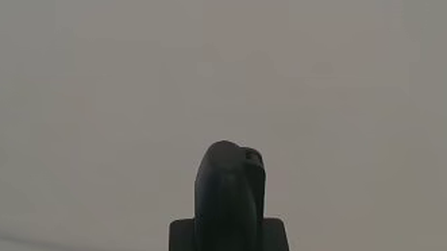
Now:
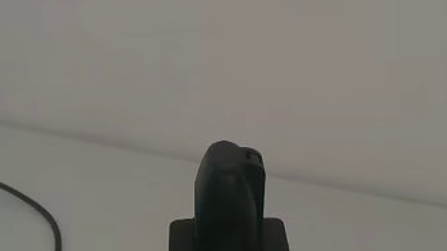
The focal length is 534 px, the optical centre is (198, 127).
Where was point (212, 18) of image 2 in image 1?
[190, 140]
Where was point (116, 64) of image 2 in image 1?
[102, 181]
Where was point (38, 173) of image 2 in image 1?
out of view
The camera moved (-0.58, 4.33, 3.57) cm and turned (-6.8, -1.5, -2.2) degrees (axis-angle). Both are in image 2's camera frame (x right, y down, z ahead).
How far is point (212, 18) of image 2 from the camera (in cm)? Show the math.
Same point in image 1: (190, 140)
Lens distortion: small
Without the rotation = (190, 140) rotated by (6.8, 1.5, 2.2) degrees = (205, 76)
Disparity in y = 76 − 18 = 58 px
Pixels from centre = 76 − 127 = -51 px
Depth = (focal length × move down − pixels from centre × move ahead) / disparity = (534 × 4.33 − (-51) × 3.57) / 58 = (2312.22 − (-182.07)) / 58 = 2494.29 / 58 = 43.0 cm
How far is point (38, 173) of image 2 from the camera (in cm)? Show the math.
Same point in image 1: out of view, so can't triangulate
Estimated depth ≈ 41.5 cm
